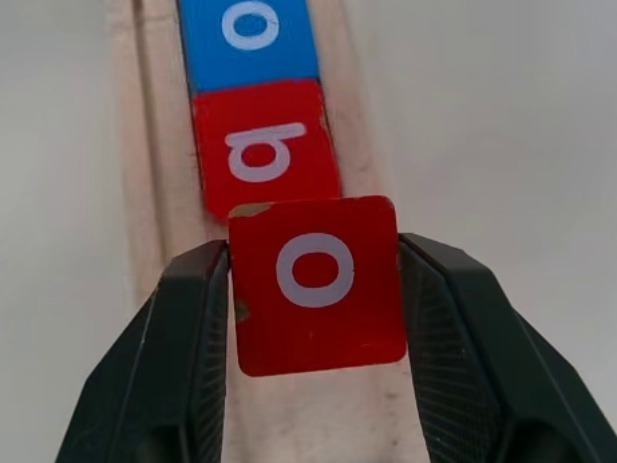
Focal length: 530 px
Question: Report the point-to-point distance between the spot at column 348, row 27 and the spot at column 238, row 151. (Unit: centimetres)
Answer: about 4.7 centimetres

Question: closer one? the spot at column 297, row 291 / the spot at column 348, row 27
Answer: the spot at column 297, row 291

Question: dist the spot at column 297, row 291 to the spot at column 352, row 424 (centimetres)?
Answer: about 3.5 centimetres

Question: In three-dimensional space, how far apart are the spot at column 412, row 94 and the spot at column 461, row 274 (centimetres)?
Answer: about 7.3 centimetres

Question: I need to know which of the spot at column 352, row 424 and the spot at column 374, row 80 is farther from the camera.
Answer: the spot at column 374, row 80

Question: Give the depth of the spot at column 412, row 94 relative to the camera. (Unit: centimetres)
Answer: about 13.6 centimetres

